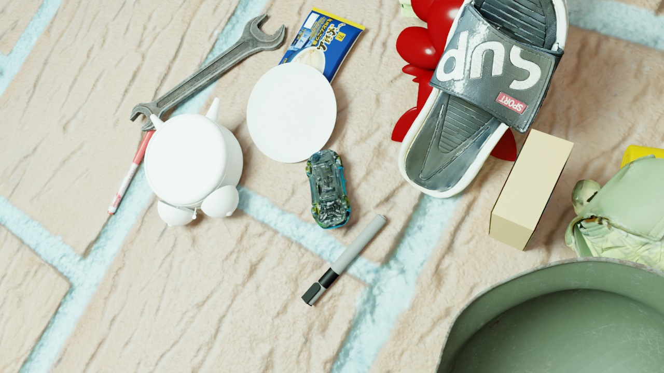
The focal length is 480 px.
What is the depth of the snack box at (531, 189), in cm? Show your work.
Edges: (552, 135), (502, 242)
Actual size ~ 12.1 cm
Size in pixels = sqrt((552 - 502)**2 + (242 - 135)**2) = 118 px
Distance = focal length * actual size / size in pixels = 480 * 12.1 / 118 = 49.2 cm
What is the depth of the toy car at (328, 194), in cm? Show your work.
Edges: (320, 150), (334, 228)
Actual size ~ 10.0 cm
Size in pixels = sqrt((334 - 320)**2 + (228 - 150)**2) = 79 px
Distance = focal length * actual size / size in pixels = 480 * 10.0 / 79 = 60.8 cm
